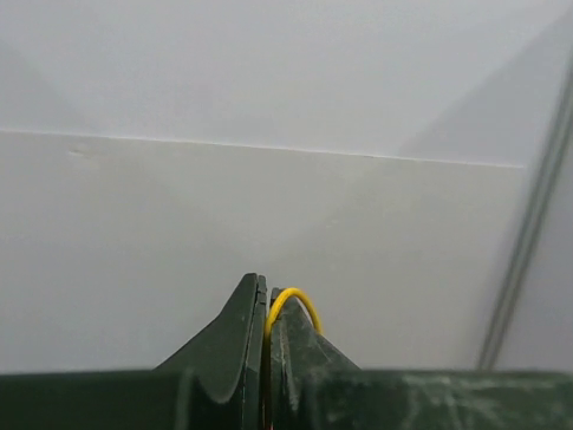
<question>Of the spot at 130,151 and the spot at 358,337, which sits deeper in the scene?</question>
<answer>It would be the spot at 358,337.</answer>
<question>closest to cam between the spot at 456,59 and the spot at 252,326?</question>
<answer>Looks like the spot at 252,326.</answer>
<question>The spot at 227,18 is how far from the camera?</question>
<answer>Approximately 66.6 centimetres.</answer>
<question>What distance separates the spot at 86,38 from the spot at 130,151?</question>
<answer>It's about 14.7 centimetres.</answer>
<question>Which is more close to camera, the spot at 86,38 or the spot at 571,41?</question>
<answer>The spot at 86,38, it seems.</answer>
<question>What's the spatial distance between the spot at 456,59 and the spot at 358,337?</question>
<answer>Roughly 51.7 centimetres.</answer>
